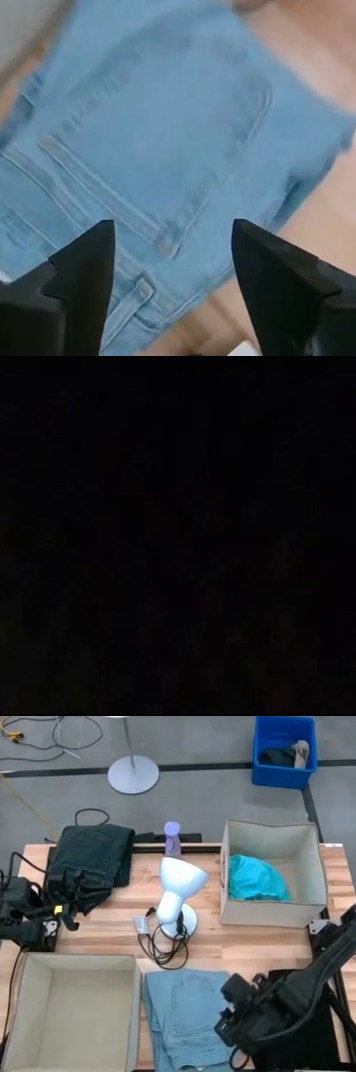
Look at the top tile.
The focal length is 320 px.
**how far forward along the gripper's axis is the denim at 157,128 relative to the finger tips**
approx. 18.7 centimetres

